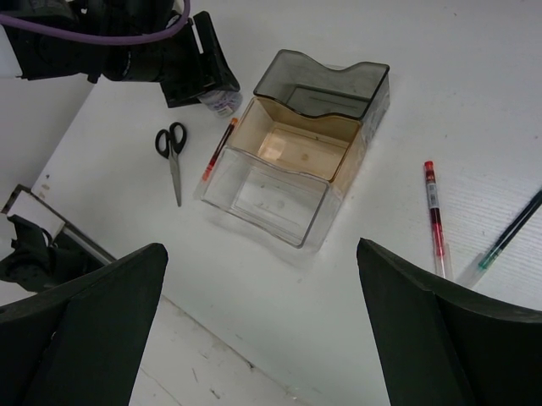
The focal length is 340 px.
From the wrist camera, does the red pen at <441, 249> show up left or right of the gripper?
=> right
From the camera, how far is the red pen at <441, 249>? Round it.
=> 36 cm
